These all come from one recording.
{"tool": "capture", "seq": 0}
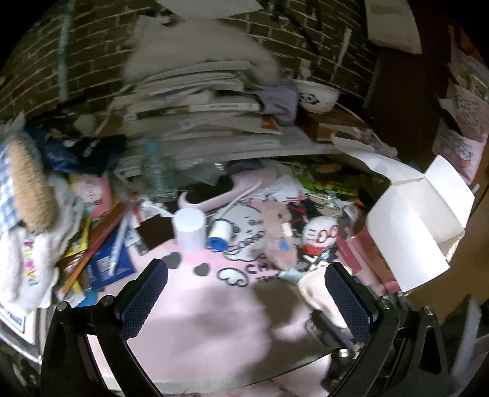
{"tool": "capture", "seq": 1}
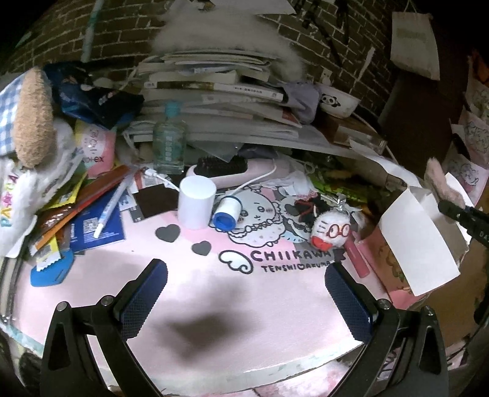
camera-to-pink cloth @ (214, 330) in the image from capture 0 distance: 7.0 in
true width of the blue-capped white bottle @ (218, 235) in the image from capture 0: 1.2 in
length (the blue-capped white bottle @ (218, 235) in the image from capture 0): 1.8 in
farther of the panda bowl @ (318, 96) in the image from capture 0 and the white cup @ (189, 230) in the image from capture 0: the panda bowl
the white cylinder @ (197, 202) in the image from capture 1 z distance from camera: 7.4 in
